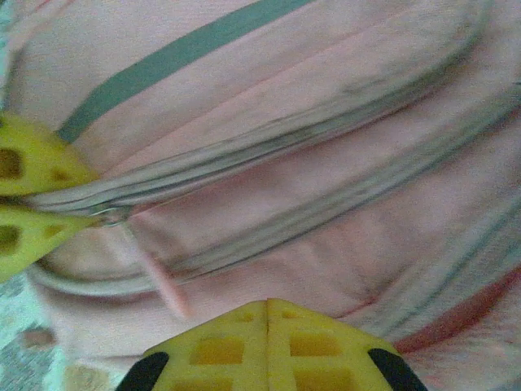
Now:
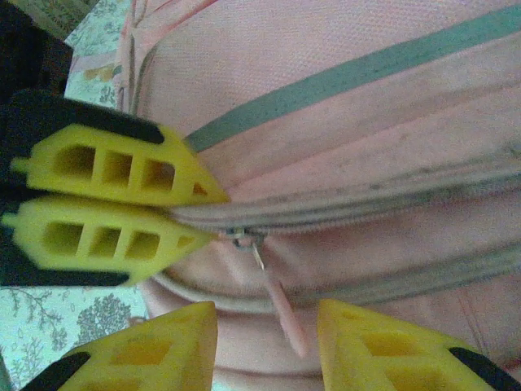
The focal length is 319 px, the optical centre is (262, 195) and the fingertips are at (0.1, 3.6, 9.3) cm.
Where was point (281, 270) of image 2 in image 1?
[159, 241]
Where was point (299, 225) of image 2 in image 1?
[160, 190]
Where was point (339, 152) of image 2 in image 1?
[203, 120]
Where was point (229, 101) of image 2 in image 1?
[91, 87]
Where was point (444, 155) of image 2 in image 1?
[295, 105]
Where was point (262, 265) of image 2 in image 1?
[134, 238]
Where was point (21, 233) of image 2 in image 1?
out of view
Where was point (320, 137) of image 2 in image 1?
[183, 107]
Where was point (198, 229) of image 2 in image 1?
[61, 214]
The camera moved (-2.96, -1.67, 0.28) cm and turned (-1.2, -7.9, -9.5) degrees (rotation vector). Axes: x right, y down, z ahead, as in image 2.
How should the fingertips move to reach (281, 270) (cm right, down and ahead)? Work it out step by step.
Match in image 1: (159, 241)
Lens distortion: small
With the camera's turn undone = (159, 241) rotated by (1.2, 7.9, 9.5) degrees = (200, 219)
Shift in x = 200 - 281 = -81 px
Pixels from centre = 200 - 262 = -62 px
Depth = (focal length * move right - pixels from centre * move ahead) / shift = (319 * (-2.96) - (-62) * 0.28) / (-81) = (-944.24 - (-17.36)) / (-81) = -926.88 / (-81) = 11.4 cm
Right of the camera = (x - centre x) * depth / focal length = (281 - 262) * 11.4 / 319 = 0.7 cm
Down from the camera = (y - centre y) * depth / focal length = (270 - 195) * 11.4 / 319 = 2.7 cm
From the fingertips = (right, down, depth) - fingertips = (0.7, 2.7, 11.4) - (0.1, 3.6, 9.3) = (0.6, -0.9, 2.1) cm
If I closed now, would that point be between the fingertips? no
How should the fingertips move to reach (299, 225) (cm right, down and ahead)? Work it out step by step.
Match in image 1: (160, 190)
Lens distortion: small
With the camera's turn undone = (160, 190) rotated by (1.2, 7.9, 9.5) degrees = (209, 171)
Shift in x = 209 - 299 = -90 px
Pixels from centre = 209 - 262 = -53 px
Depth = (focal length * move right - pixels from centre * move ahead) / shift = (319 * (-2.96) - (-53) * 0.28) / (-90) = (-944.24 - (-14.84)) / (-90) = -929.4 / (-90) = 10.3 cm
Right of the camera = (x - centre x) * depth / focal length = (299 - 262) * 10.3 / 319 = 1.2 cm
Down from the camera = (y - centre y) * depth / focal length = (225 - 195) * 10.3 / 319 = 1.0 cm
From the fingertips = (right, down, depth) - fingertips = (1.2, 1.0, 10.3) - (0.1, 3.6, 9.3) = (1.1, -2.6, 1.0) cm
If I closed now, would that point be between the fingertips? no
